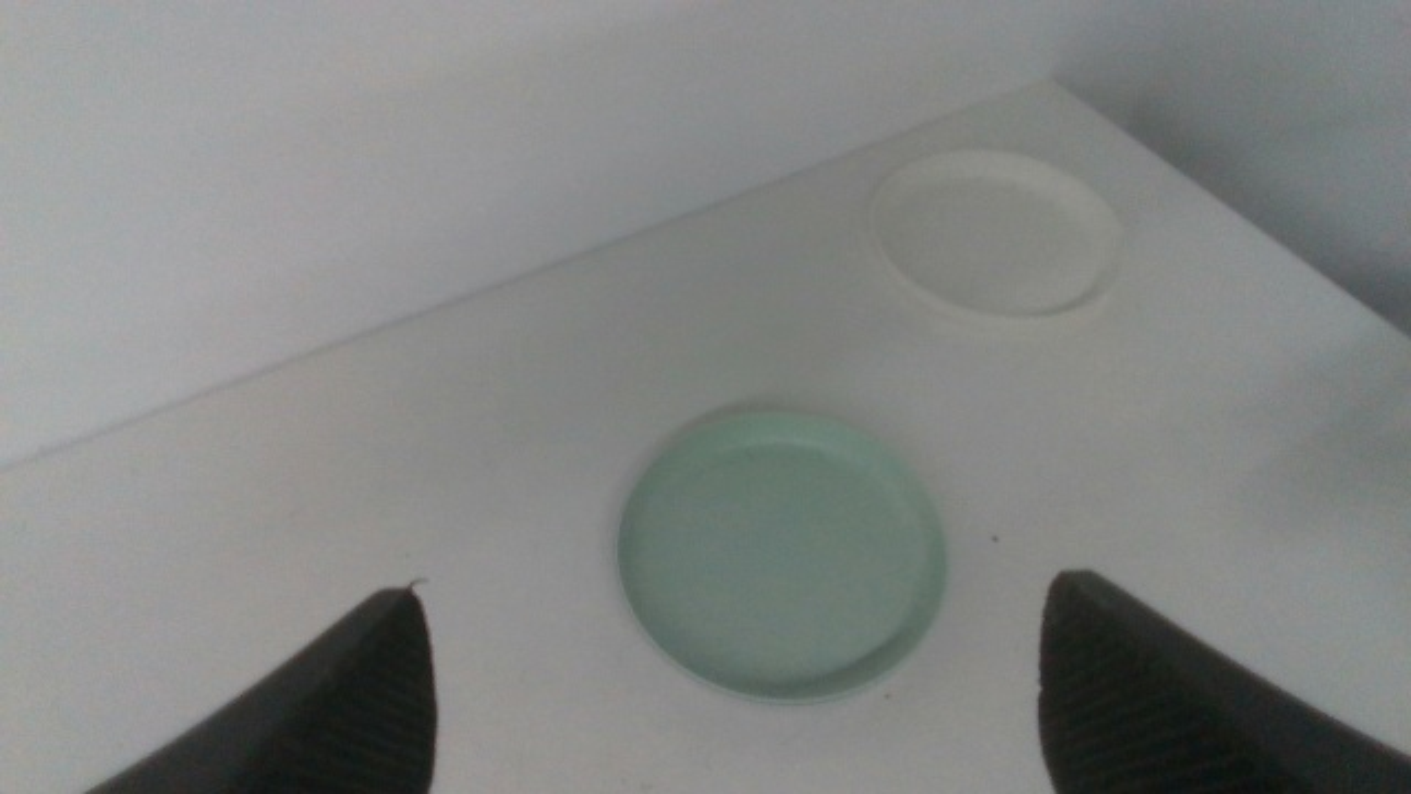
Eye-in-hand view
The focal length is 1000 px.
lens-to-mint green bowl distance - 58.6cm.
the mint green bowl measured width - 18.6cm.
